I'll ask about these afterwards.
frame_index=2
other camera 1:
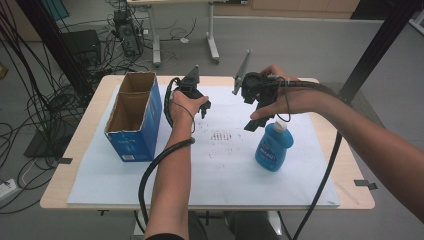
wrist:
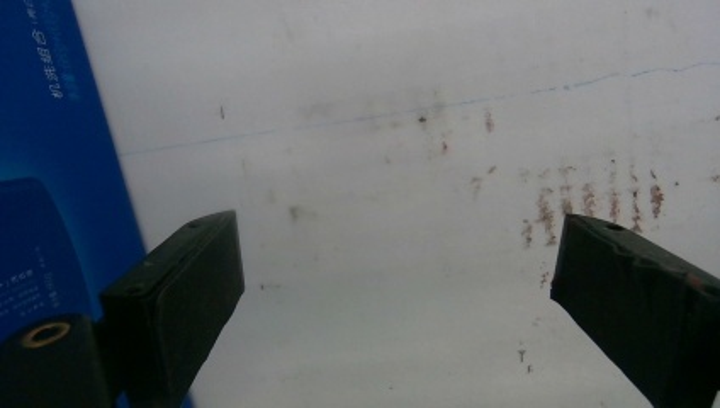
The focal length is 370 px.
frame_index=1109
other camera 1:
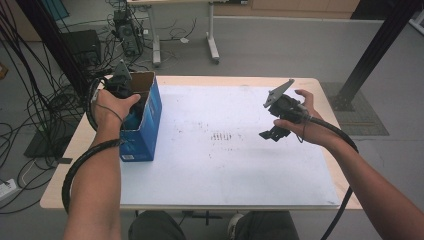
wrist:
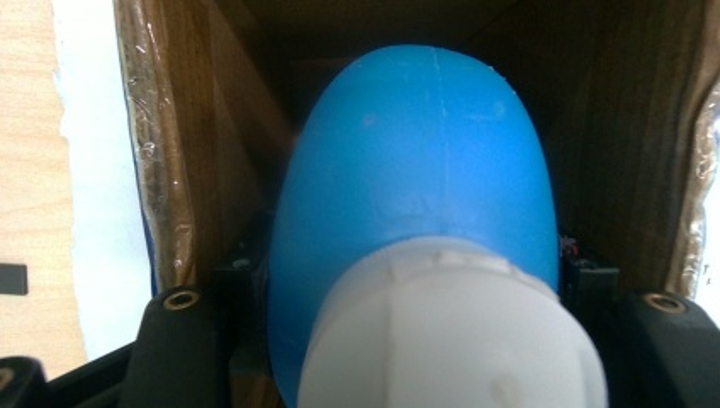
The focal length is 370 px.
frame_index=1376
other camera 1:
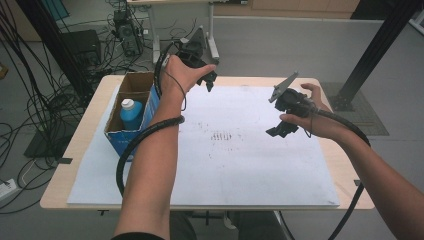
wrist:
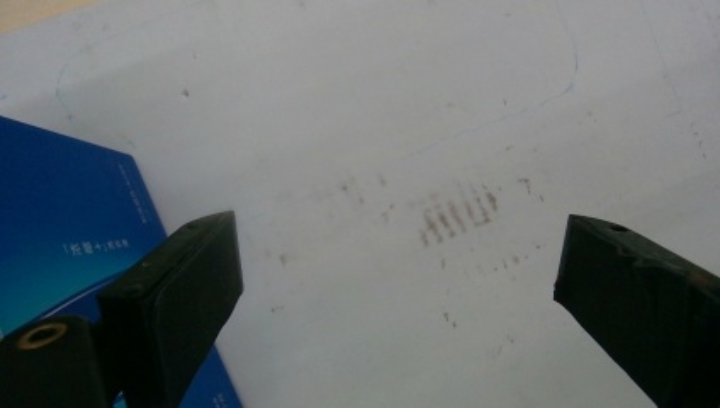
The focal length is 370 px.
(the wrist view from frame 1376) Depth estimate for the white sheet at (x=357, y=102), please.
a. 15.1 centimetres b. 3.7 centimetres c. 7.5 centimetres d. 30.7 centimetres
d.
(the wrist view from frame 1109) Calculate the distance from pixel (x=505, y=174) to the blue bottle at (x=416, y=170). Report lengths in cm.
1.9 centimetres
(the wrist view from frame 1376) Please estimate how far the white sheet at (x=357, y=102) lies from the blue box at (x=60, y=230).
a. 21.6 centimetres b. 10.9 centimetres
a.
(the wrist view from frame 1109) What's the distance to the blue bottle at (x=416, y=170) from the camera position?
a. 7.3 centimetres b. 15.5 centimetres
a.
